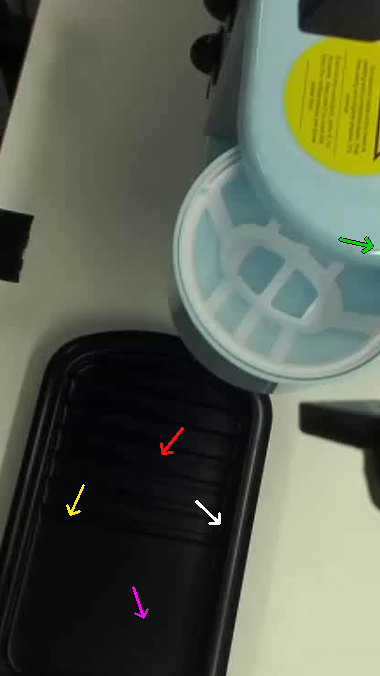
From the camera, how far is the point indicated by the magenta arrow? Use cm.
45.0 centimetres

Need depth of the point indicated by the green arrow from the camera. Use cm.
29.2 centimetres

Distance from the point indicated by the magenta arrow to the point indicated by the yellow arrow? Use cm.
8.5 centimetres

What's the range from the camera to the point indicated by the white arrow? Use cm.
46.4 centimetres

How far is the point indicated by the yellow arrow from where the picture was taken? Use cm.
45.4 centimetres

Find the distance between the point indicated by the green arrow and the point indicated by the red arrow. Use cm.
23.3 centimetres

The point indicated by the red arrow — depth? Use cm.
46.5 centimetres

